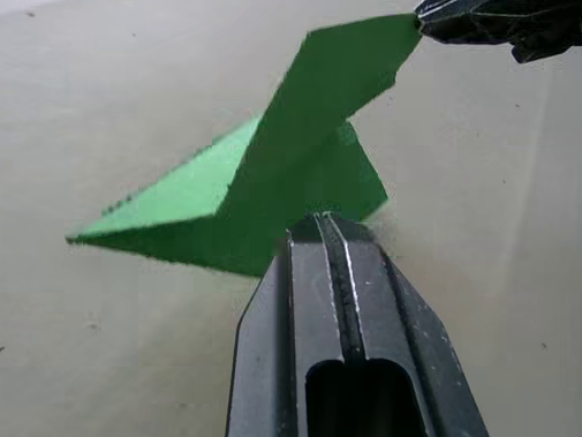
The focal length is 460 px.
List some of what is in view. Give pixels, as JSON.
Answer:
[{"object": "green sheet", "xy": [297, 167]}]

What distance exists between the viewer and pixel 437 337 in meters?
0.066

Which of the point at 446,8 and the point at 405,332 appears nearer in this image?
the point at 405,332

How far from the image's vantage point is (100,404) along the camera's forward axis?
0.138 meters

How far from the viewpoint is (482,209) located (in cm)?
26.3

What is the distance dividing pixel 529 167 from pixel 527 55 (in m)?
0.132

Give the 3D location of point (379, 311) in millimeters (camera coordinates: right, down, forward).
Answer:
(13, 13, 65)

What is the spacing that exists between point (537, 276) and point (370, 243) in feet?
0.671

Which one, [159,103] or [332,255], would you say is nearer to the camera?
[332,255]

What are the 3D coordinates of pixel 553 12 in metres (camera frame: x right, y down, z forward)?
(0.105, -0.083, 0.178)

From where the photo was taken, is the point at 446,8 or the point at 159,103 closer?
the point at 446,8

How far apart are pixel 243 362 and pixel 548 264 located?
24.2 cm

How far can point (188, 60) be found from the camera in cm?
25.0

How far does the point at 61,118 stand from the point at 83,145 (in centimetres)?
1.7

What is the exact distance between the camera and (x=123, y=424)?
13.7 centimetres

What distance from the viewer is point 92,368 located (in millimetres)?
143

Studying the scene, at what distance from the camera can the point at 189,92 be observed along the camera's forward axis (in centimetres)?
23.6

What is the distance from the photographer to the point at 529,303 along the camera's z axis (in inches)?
8.98
